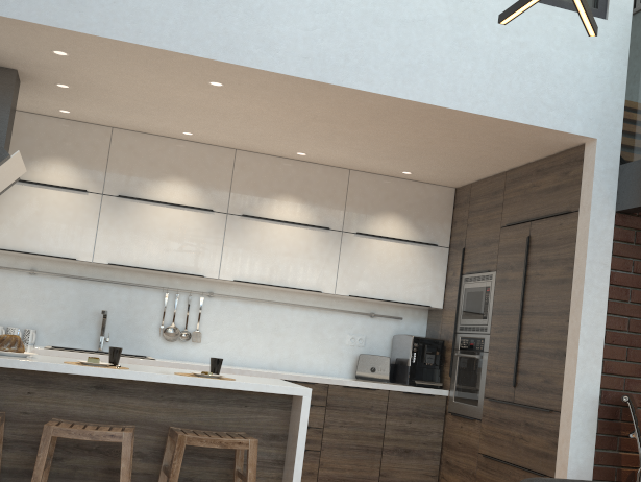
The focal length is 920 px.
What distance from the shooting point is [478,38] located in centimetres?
500

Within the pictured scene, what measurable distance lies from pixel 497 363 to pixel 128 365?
2.39 metres

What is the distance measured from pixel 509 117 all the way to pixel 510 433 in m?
1.98

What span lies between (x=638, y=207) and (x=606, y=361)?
88cm

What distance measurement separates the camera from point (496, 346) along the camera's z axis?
19.7 ft

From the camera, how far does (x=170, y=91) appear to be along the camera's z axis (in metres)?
5.36

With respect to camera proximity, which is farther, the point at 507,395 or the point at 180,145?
the point at 180,145

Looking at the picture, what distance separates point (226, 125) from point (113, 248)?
1.22 meters

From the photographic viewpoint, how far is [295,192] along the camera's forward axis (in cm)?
682

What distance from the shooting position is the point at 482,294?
7.69m

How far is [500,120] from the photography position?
16.5ft

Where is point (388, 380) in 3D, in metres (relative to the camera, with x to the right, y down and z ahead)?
(0.51, 1.05, 6.98)

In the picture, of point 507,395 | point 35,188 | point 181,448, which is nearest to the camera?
point 181,448

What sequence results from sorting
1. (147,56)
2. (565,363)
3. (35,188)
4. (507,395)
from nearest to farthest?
(147,56), (565,363), (507,395), (35,188)

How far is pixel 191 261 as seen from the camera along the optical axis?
21.7 ft

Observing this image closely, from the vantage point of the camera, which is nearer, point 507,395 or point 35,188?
point 507,395

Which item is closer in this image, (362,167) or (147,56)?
(147,56)

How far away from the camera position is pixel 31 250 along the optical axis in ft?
20.8

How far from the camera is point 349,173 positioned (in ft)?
22.8

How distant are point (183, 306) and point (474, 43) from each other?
3.06 meters

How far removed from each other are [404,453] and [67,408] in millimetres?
2828

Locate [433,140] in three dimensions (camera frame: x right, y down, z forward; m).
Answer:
(0.70, -0.62, 5.69)

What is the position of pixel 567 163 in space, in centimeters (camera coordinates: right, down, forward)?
(148, -46, 543)
